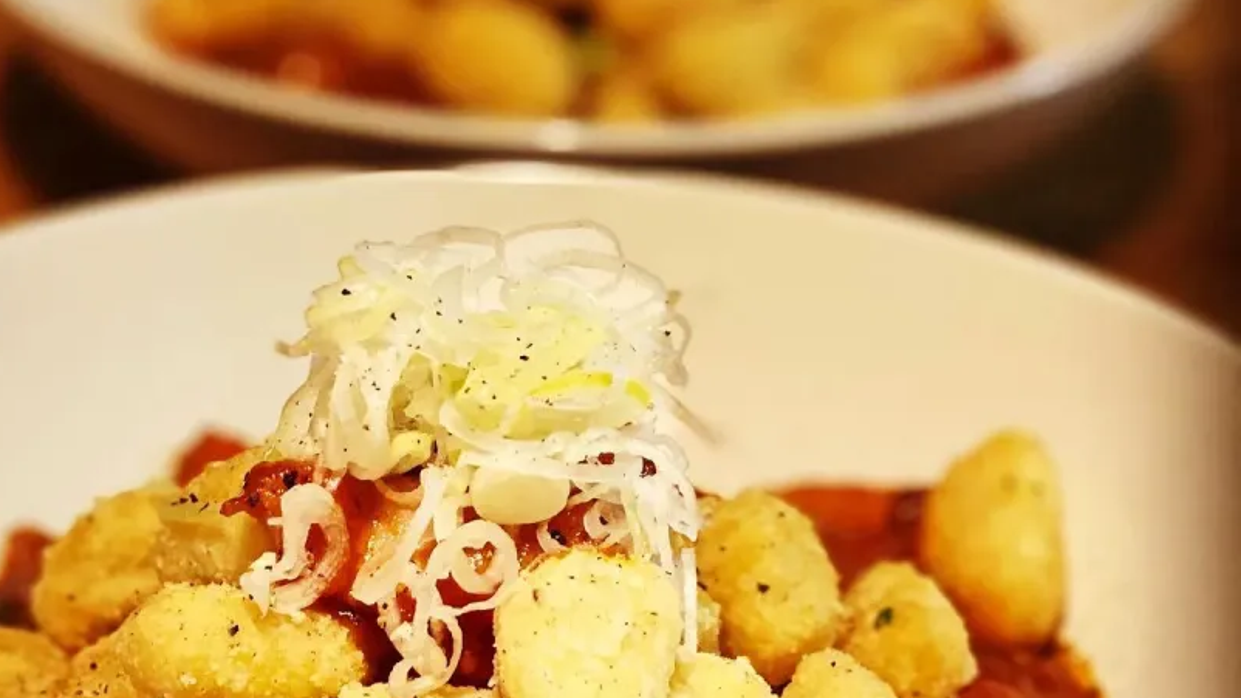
Question: How far is the shredded white onion at (485, 406) from me, looking through this camera (cm)? Round it.
Answer: 30

Question: Distance of the shredded white onion at (485, 406) relative to the spot at (455, 260) (cm)? Round it.
Answer: 2

Question: From the camera, how far is the spot at (136, 327) (cm)? Round it.
Answer: 42

Question: Depth-wise, which is further back, the spot at (881, 492) or the spot at (455, 260)?
Answer: spot at (881, 492)

Question: How far does the spot at (136, 327) sit from the spot at (881, 492) (cm)? Round it.
Answer: 11

